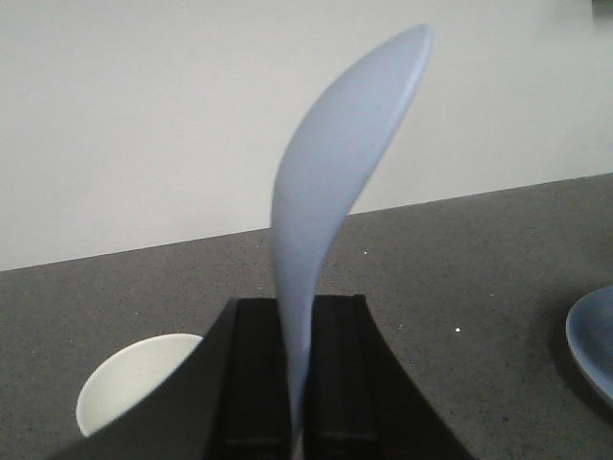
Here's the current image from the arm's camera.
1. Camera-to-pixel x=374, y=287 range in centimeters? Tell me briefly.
57.5 cm or so.
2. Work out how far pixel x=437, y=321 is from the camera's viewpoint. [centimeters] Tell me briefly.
The depth is 51.1 cm.
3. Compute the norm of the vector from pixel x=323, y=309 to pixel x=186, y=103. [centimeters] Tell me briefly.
About 56.3 cm apart.
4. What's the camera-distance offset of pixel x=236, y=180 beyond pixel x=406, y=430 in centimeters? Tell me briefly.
My estimate is 61.5 cm.
